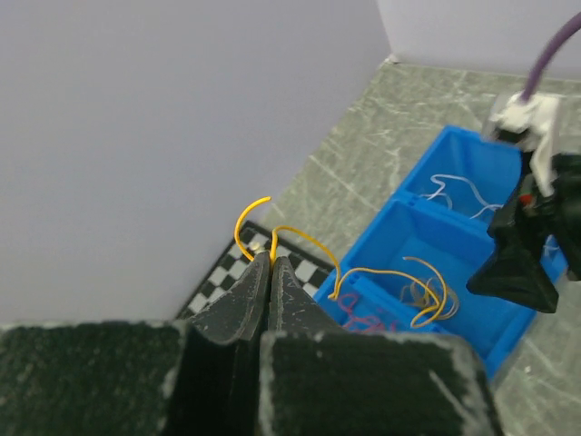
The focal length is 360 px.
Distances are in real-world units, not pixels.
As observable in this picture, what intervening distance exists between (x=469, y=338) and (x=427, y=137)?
410 mm

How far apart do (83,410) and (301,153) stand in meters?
0.840

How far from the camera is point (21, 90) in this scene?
18.32 inches

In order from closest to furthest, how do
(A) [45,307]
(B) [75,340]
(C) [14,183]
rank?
(B) [75,340] → (C) [14,183] → (A) [45,307]

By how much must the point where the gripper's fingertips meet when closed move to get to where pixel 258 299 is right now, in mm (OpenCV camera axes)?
(-2, 4, -53)

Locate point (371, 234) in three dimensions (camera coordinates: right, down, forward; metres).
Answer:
(0.129, 0.023, 0.555)

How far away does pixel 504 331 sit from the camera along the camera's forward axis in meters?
0.498

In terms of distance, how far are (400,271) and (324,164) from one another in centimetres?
32.5

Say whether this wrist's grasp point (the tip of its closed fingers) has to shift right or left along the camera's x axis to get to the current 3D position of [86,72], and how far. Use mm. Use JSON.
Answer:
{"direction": "left", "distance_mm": 285}

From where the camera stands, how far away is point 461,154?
0.606 m

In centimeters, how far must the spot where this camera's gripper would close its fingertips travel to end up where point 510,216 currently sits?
20.8

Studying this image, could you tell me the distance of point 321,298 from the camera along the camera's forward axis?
21.16 inches

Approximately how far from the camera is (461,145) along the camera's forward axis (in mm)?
588

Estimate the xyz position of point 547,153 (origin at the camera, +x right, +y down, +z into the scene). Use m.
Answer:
(0.191, -0.050, 0.260)

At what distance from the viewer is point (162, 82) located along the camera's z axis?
0.581m

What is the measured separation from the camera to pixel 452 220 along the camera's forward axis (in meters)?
0.503

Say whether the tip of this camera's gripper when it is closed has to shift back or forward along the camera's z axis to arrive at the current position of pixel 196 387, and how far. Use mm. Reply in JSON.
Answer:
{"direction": "back", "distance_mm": 108}

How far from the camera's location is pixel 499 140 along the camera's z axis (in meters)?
0.271

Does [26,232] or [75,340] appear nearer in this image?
[75,340]

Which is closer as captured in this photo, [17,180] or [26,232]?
[17,180]

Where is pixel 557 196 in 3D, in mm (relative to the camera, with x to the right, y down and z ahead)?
(207, -18, 271)

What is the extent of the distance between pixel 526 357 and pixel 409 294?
17.6cm

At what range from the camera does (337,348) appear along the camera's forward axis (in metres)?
0.033

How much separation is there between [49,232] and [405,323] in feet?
1.797

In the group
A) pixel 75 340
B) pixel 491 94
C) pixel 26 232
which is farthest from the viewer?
pixel 491 94

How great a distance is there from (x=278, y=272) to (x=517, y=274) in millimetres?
263

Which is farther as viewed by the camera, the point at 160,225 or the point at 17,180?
the point at 160,225
